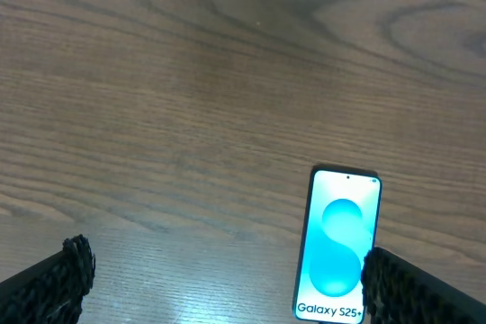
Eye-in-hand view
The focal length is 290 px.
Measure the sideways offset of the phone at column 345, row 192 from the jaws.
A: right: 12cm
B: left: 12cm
A
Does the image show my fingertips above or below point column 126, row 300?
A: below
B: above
B
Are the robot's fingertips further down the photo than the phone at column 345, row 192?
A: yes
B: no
A
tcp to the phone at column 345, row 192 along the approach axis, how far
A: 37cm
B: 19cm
B
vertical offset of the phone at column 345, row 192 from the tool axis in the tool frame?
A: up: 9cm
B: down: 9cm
B
